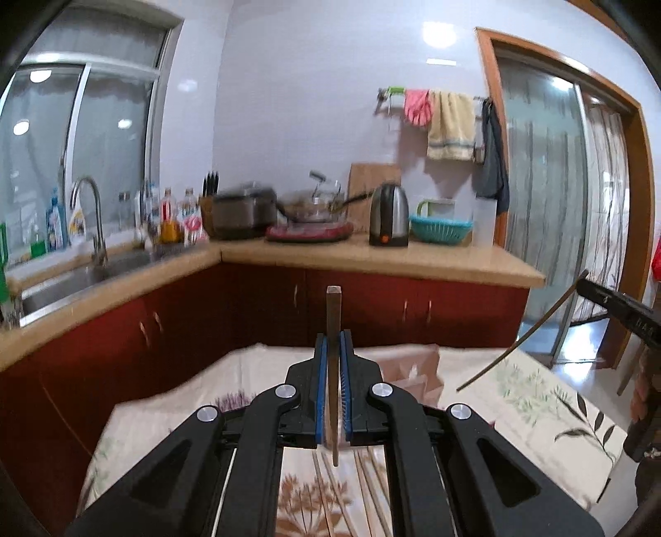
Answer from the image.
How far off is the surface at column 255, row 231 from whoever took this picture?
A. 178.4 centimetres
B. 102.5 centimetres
B

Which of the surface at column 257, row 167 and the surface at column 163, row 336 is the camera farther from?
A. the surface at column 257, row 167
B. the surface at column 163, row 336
A

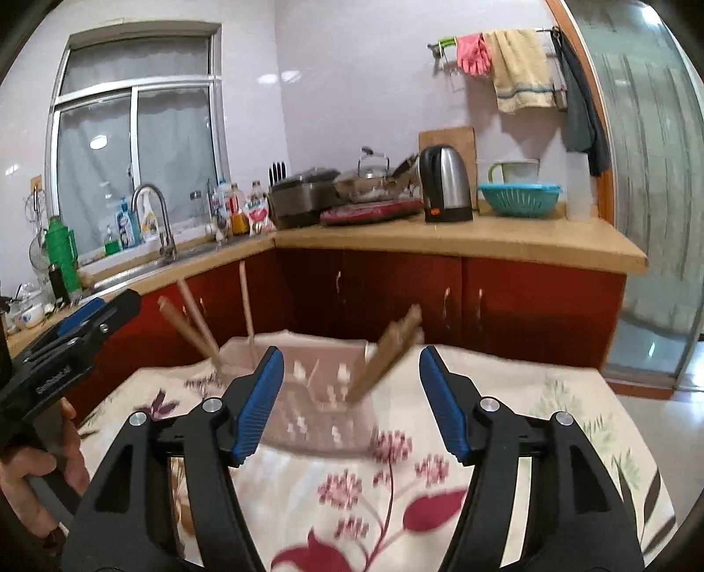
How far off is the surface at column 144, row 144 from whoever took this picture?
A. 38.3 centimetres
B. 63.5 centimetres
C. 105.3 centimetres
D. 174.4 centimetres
C

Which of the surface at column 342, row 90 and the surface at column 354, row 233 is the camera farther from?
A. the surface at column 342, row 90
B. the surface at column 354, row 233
A

